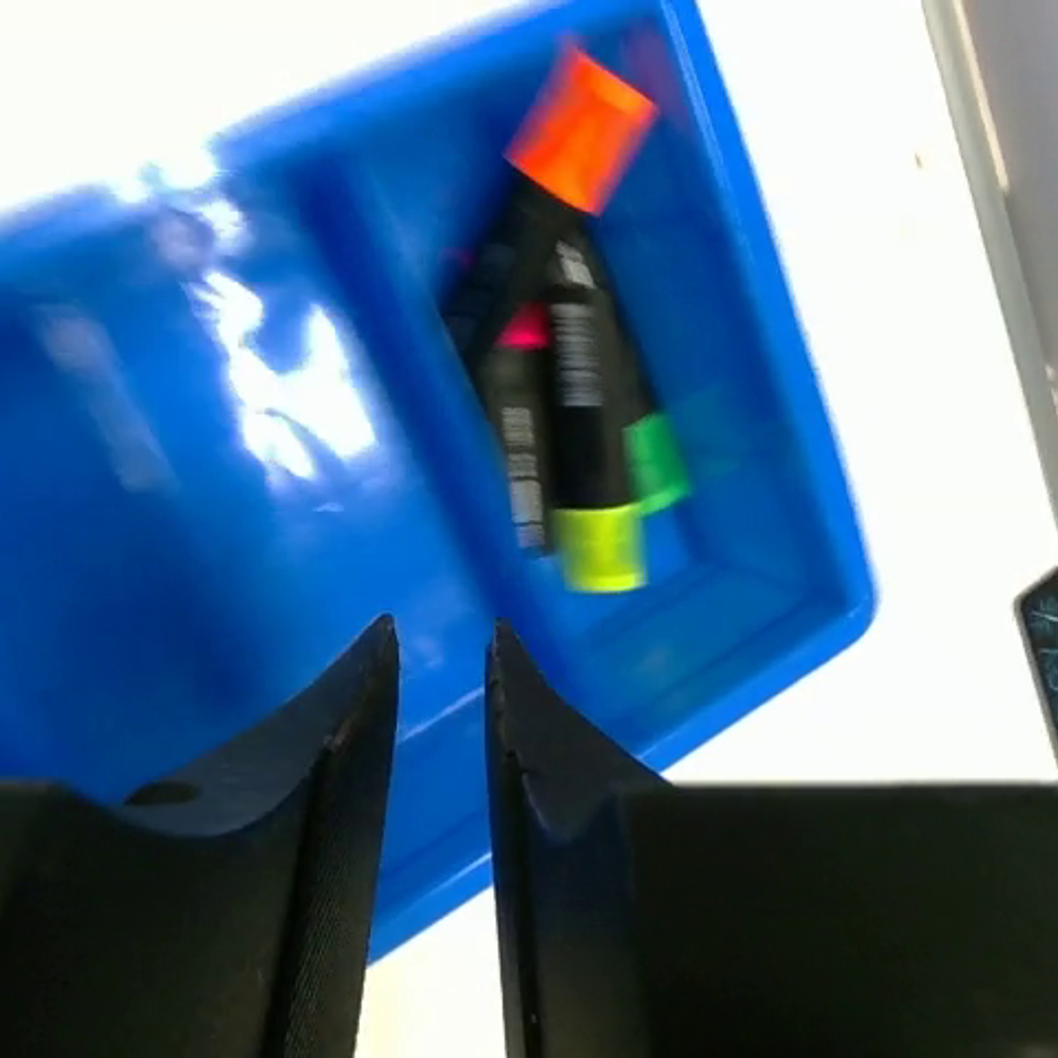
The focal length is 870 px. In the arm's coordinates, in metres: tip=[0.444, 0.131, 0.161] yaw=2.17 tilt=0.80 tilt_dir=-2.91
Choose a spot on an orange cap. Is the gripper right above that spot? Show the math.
Orange cap: pixel (580, 133)
Going straight down, the gripper lands at: (305, 525)
Gap right in the image ~ 0.064 m
Gap up in the image ~ 0.112 m
Image right, in the arm's axes = (cos(yaw), sin(yaw)) = (cos(2.17), sin(2.17)) = (-0.564, 0.826)
Image up, in the arm's axes = (-sin(yaw), cos(yaw)) = (-0.826, -0.564)
Move = gap right * image right + gap up * image up = 0.064 * (-0.564, 0.826) + 0.112 * (-0.826, -0.564) = (-0.129, -0.010) m
Goal = tip + move = (0.444, 0.131) + (-0.129, -0.010) = (0.315, 0.121) m
Distance to move = sqrt((-0.129)**2 + (-0.010)**2) = 0.129 m
Lined up (within 0.02 m)? 0.129 >= 0.02, so no
